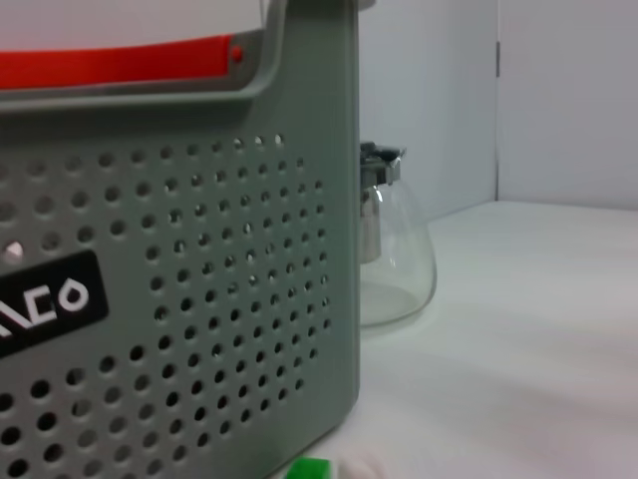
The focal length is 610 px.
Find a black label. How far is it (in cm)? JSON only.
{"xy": [50, 299], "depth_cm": 17.5}
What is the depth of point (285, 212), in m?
0.239
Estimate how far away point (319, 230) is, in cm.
25.6
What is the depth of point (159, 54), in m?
0.408
